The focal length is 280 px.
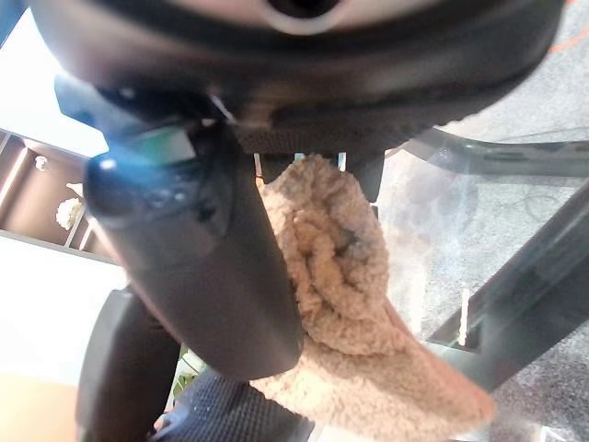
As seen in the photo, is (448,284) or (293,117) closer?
(293,117)

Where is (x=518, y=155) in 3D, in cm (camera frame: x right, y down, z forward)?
(44.5, -15.1, 54.6)

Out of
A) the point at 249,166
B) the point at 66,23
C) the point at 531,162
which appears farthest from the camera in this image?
the point at 531,162

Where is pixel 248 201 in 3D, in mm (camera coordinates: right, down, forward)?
(-10, -7, 61)

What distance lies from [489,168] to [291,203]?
72.6 centimetres

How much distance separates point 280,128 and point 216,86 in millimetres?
16

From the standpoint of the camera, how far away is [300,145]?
0.235 feet

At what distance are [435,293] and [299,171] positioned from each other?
0.722 metres

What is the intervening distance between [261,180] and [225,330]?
0.065 meters

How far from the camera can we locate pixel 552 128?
0.591 m

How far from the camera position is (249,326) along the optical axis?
0.237ft

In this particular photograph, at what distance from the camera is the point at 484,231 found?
2.075 ft

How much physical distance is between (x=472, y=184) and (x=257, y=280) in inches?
31.63

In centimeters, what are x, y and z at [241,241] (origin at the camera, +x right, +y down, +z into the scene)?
(-1.1, 0.2, 6.0)

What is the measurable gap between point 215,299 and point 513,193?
0.744m

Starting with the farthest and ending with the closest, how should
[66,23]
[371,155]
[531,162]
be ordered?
1. [531,162]
2. [371,155]
3. [66,23]

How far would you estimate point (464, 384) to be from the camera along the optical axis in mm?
108

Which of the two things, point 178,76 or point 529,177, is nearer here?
point 178,76

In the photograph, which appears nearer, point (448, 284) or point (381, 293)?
point (381, 293)

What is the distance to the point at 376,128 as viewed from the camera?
0.199 feet

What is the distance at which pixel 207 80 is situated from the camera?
0.157 ft

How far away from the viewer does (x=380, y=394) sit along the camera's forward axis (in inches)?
4.07

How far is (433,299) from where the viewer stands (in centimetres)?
69.2
